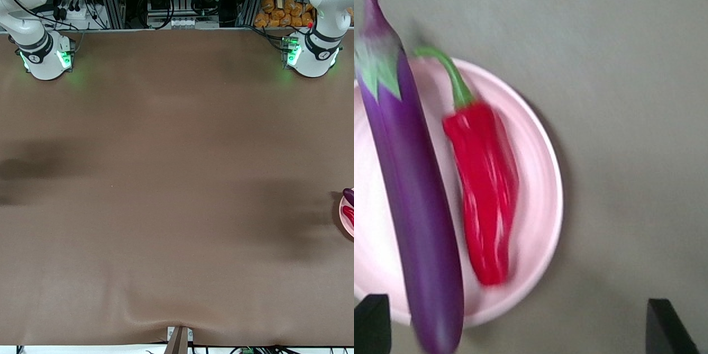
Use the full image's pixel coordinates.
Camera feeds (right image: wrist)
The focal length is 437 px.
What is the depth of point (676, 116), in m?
0.308
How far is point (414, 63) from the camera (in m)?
0.311
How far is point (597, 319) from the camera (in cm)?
33.2
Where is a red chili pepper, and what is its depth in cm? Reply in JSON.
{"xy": [483, 190], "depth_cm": 29.8}
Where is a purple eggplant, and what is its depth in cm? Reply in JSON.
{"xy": [415, 210], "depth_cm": 28.9}
